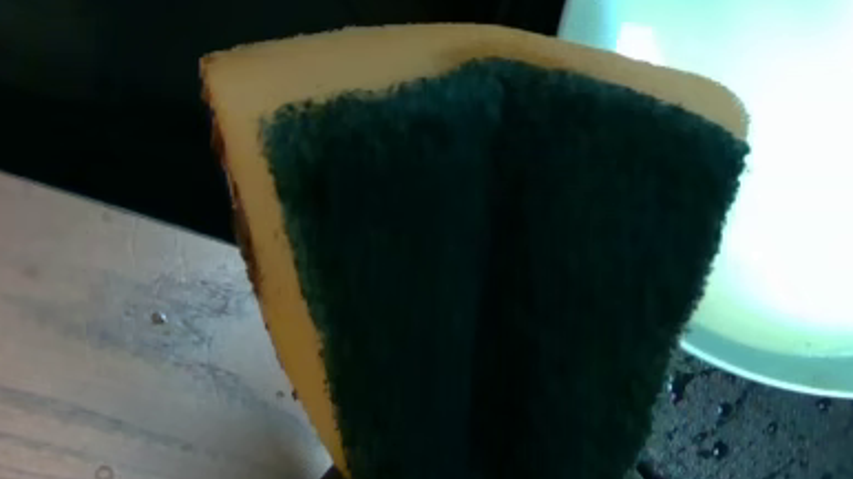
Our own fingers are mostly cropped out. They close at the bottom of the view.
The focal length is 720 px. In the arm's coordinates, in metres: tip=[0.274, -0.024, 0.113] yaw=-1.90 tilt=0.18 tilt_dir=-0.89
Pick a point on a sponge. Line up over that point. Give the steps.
Sponge: pixel (487, 380)
Where the gripper would land: (437, 195)
Gap right in the image ~ -0.001 m
Gap up in the image ~ 0.027 m (as if seen from straight overhead; perspective puts the point's pixel below the landing spot)
Image right, in the arm's axes = (cos(yaw), sin(yaw)) = (cos(-1.90), sin(-1.90)) = (-0.323, -0.946)
Image up, in the arm's axes = (-sin(yaw), cos(yaw)) = (0.946, -0.323)
Move = gap right * image right + gap up * image up = -0.001 * (-0.323, -0.946) + 0.027 * (0.946, -0.323) = (0.026, -0.008) m
Target = tip + move = (0.274, -0.024) + (0.026, -0.008) = (0.300, -0.032) m
Distance to move = sqrt(0.026**2 + (-0.008)**2) = 0.027 m
Already lined up (within 0.02 m)? 0.027 >= 0.02, so no
